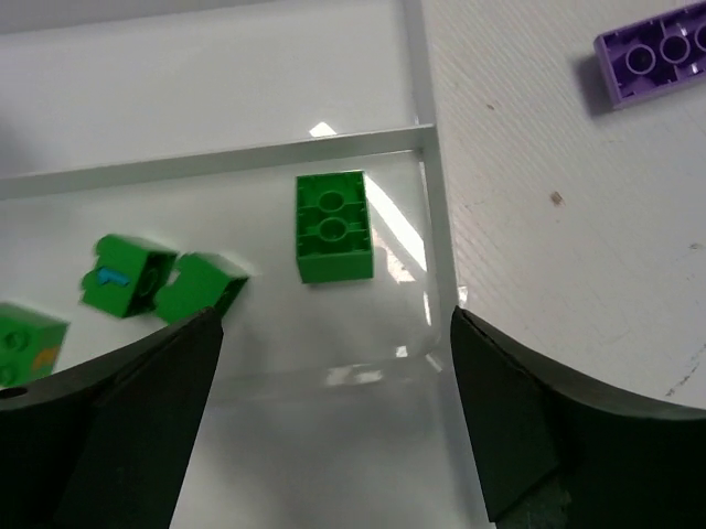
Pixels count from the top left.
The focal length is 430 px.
From this photo, how wide is the green lego near [334, 248]? Answer in a sentence.
To fit around the green lego near [334, 248], the fingers should spread 1.2 inches.
